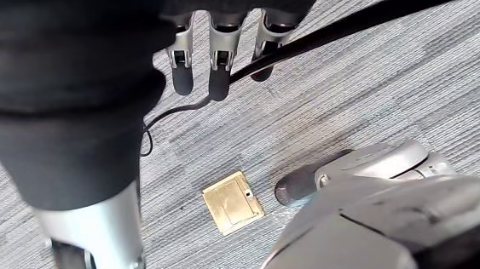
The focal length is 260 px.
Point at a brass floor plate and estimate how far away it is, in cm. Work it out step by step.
Location: (234, 203)
Opposite edges: (220, 180), (244, 226)
Size in pixels = sqrt((244 - 220)^2 + (226 - 180)^2) = 52 px
Real size ≈ 11.3 cm
Distance from the camera = focal length * real size / size in pixels = 260 * 11.3 / 52 = 56.5 cm
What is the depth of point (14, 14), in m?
0.04
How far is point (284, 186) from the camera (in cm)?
55.5
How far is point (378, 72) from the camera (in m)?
0.54
